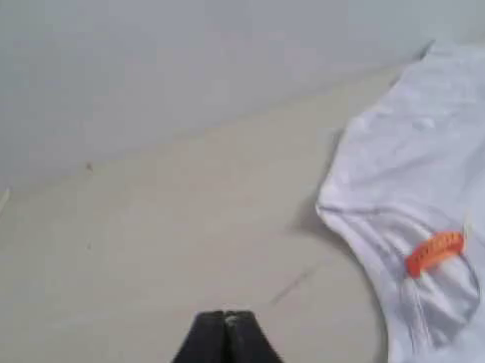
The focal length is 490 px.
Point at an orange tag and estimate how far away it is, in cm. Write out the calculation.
Position in the image: (445, 244)
Edge pixels: (406, 267), (463, 235)
Apparent size = sqrt((463 - 406)^2 + (267 - 235)^2) = 65 px
Actual size: about 4.8 cm
Depth = focal length * actual size / apparent size = 490 * 4.8 / 65 = 36.2 cm
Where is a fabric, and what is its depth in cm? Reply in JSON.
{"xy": [441, 157], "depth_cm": 46.6}
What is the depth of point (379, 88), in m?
0.633
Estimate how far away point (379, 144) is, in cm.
52.0
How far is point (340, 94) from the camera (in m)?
0.654
